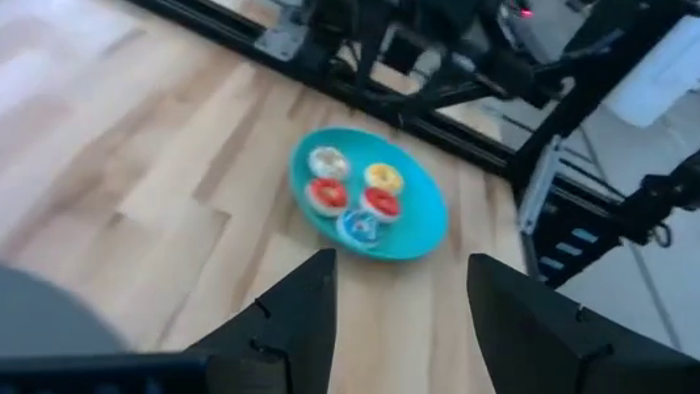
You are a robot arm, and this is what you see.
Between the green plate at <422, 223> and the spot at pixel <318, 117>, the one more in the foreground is the green plate at <422, 223>.
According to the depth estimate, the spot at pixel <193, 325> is 35 cm from the camera.
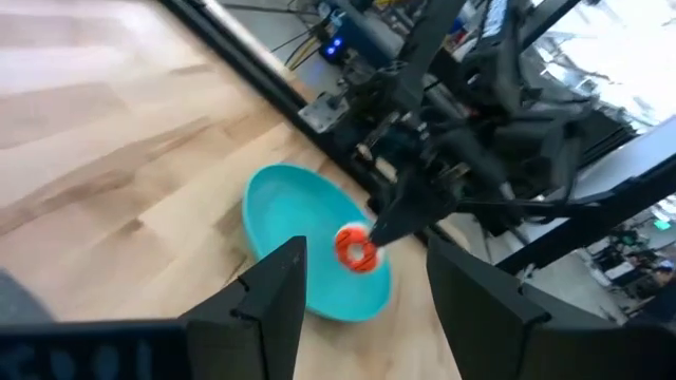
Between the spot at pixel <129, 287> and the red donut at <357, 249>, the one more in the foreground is the spot at pixel <129, 287>.
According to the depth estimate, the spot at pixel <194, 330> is 4 cm from the camera.
